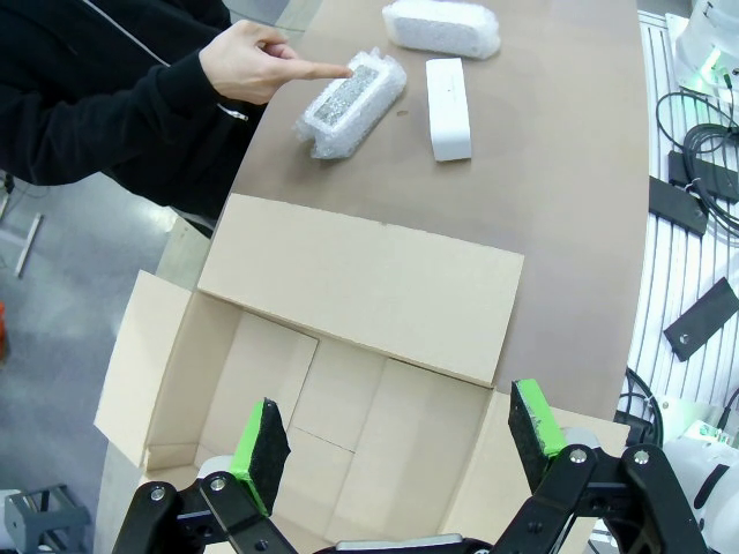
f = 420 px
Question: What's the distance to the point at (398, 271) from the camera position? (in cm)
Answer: It's roughly 39.8 cm from the lens.

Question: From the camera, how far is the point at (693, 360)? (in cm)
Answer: It's about 49.4 cm away.

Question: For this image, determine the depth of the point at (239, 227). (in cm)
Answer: It's roughly 46.3 cm from the lens.

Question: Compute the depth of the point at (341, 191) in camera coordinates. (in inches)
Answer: 22.4 in.

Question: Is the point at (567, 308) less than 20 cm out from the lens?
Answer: no

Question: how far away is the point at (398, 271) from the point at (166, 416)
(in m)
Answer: Just about 0.339 m.

